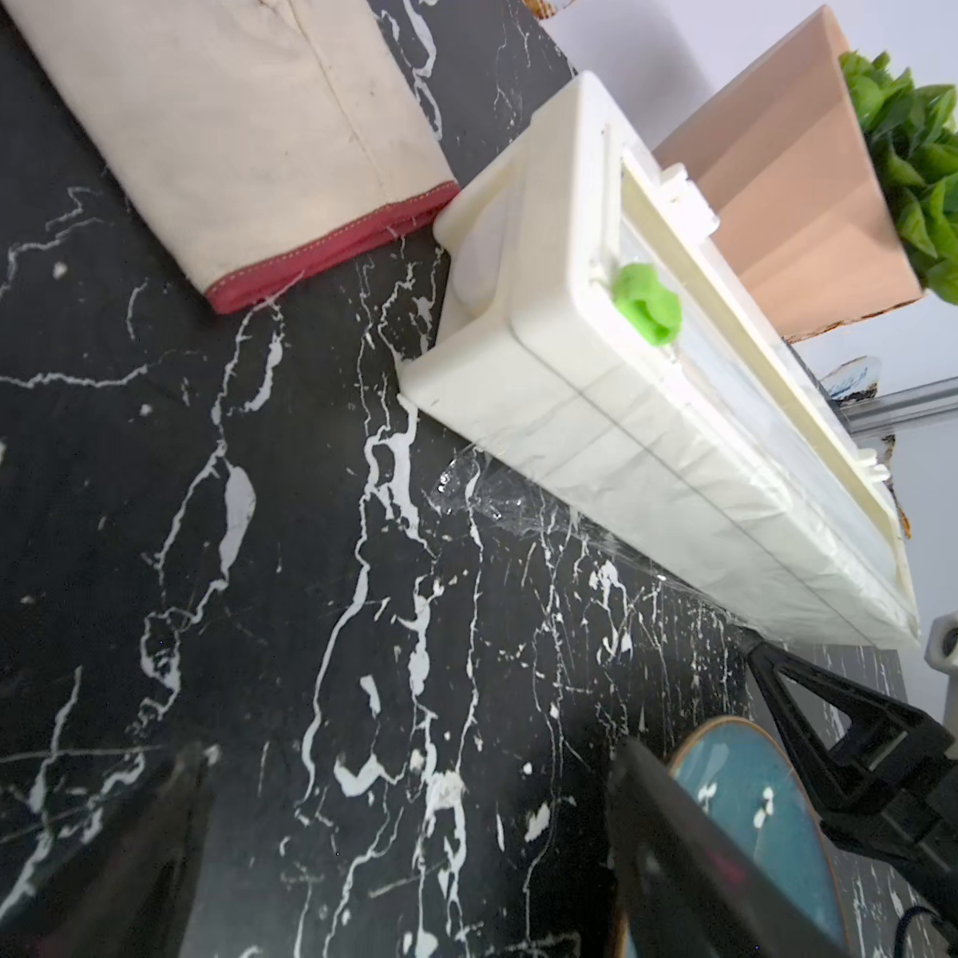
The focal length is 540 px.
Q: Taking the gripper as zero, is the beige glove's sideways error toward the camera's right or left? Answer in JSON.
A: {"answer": "left"}
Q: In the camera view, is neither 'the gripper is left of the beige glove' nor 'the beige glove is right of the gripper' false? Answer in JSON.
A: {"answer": "no"}
